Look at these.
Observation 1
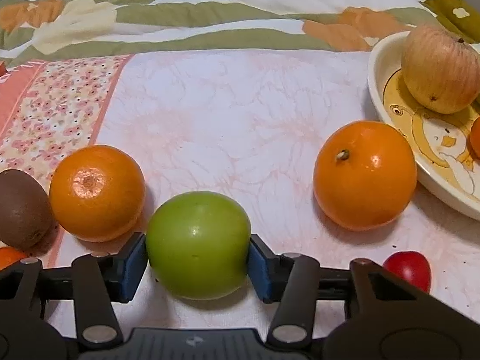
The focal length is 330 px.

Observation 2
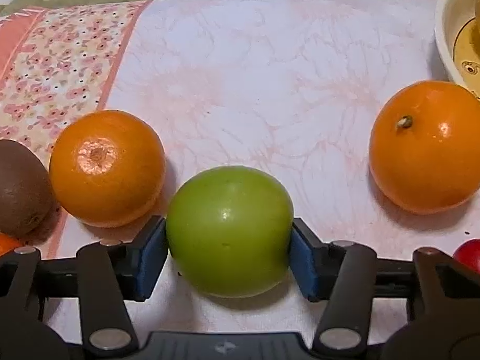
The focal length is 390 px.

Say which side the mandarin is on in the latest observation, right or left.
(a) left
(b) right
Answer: a
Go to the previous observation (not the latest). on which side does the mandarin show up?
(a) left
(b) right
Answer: a
